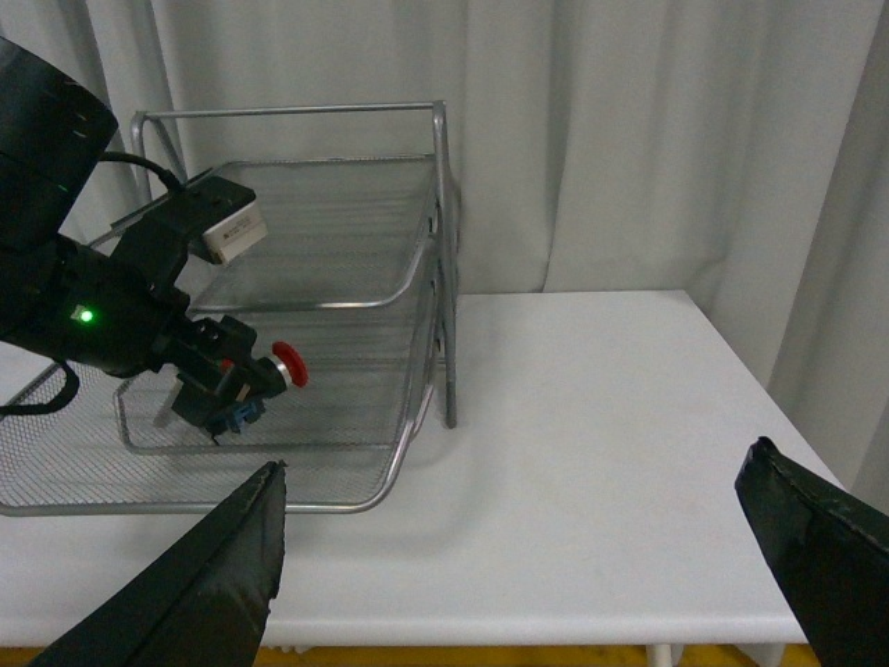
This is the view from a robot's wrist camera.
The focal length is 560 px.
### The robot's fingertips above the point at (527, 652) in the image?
yes

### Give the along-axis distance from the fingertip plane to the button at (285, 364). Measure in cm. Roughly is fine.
roughly 24 cm

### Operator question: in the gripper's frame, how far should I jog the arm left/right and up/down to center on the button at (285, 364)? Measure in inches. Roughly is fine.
left 5 in and down 5 in

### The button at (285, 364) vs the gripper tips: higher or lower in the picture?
higher

